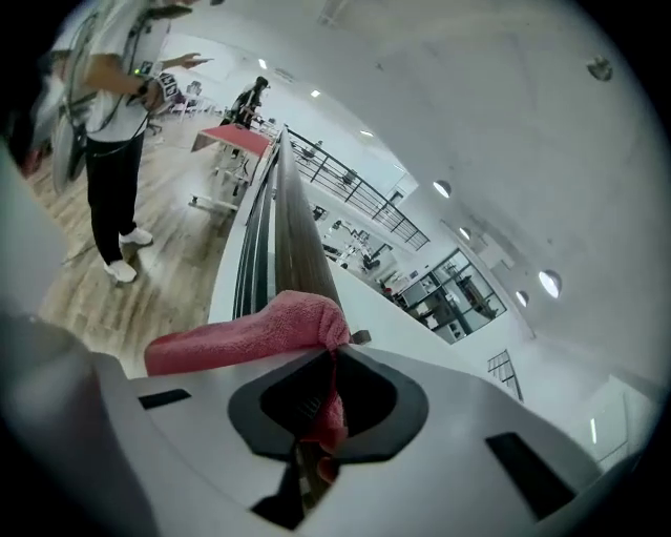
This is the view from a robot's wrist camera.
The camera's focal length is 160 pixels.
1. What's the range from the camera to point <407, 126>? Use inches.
122.1 in.
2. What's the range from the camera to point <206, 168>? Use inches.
75.3 in.
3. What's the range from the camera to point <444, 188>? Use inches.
129.6 in.
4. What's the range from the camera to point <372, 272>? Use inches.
364.5 in.
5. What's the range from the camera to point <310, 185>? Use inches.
158.9 in.
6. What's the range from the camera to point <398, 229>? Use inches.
259.7 in.
